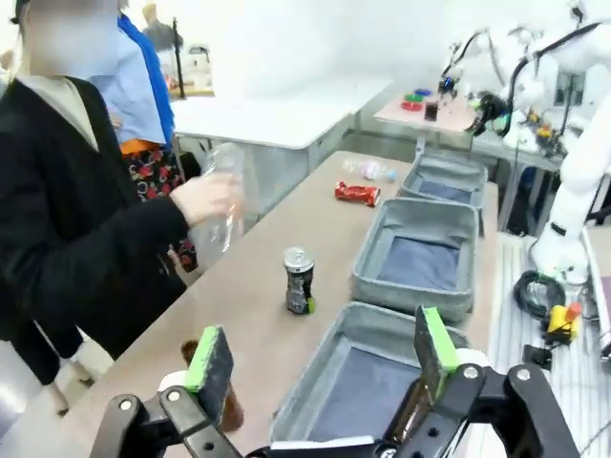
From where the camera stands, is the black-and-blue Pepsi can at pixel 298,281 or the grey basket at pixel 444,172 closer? the black-and-blue Pepsi can
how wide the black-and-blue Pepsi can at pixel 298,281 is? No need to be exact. 4 cm
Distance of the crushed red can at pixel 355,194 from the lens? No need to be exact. 94 cm
